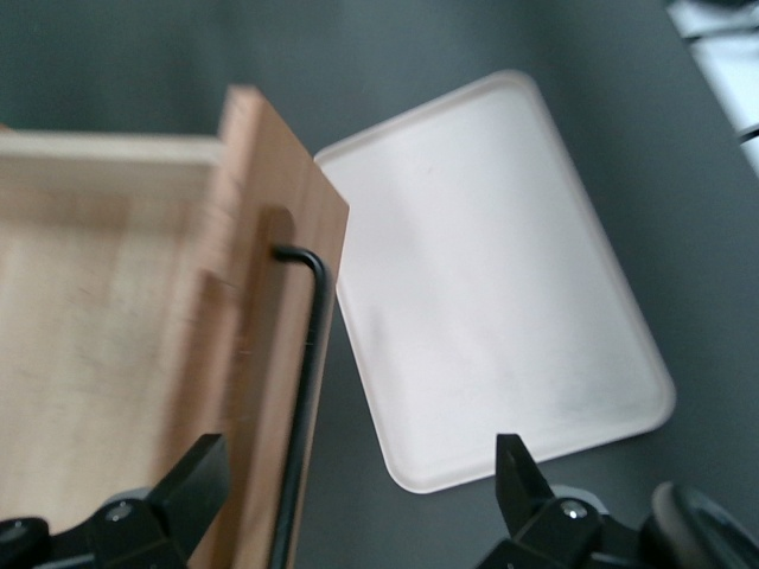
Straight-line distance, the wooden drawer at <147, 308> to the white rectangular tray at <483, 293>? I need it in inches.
~12.1 inches
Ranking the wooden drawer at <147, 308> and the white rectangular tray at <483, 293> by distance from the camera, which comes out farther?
the white rectangular tray
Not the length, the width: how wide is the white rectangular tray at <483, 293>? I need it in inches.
~10.9 inches
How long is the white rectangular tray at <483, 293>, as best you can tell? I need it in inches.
~15.5 inches
